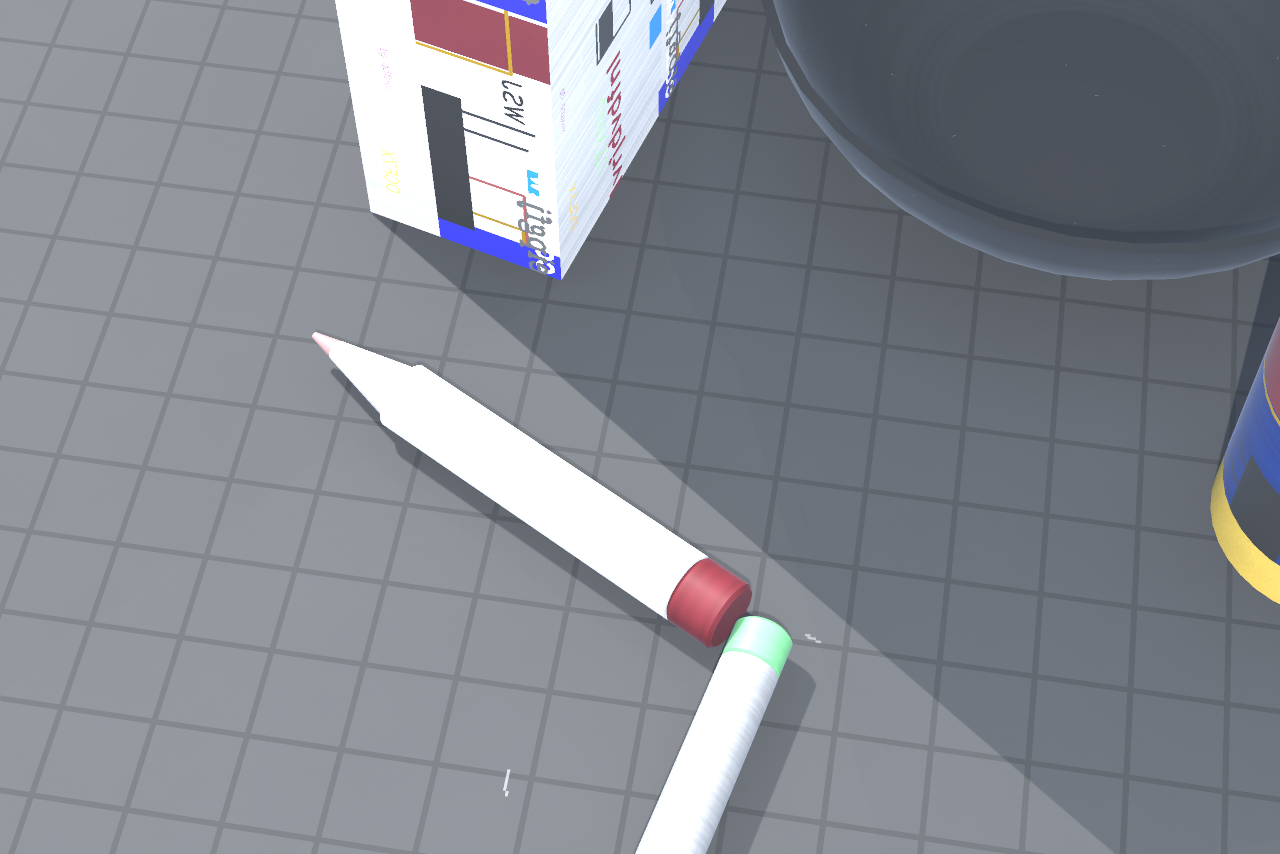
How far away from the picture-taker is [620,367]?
1.921 feet

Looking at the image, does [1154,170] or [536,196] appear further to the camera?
[1154,170]

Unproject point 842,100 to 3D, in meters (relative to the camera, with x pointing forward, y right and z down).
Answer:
(0.607, 0.056, -0.090)

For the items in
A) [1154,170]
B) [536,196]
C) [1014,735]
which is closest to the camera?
[1014,735]

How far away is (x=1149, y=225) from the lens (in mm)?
605

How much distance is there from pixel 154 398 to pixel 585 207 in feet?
0.415

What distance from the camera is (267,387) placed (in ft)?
1.911

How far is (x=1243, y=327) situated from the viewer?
59.2 centimetres

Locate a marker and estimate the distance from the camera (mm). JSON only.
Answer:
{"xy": [549, 494], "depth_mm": 543}

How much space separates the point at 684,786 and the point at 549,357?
0.447 feet

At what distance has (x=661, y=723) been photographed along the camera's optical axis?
528 mm

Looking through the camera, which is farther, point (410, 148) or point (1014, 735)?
point (410, 148)

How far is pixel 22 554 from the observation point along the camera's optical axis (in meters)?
0.555

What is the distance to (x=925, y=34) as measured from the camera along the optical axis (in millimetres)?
643

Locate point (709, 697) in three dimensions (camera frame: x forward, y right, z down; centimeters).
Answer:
(51.8, 1.6, 6.4)

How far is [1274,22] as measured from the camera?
63.5 centimetres

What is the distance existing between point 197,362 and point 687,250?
0.449ft

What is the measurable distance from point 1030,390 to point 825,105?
94 millimetres
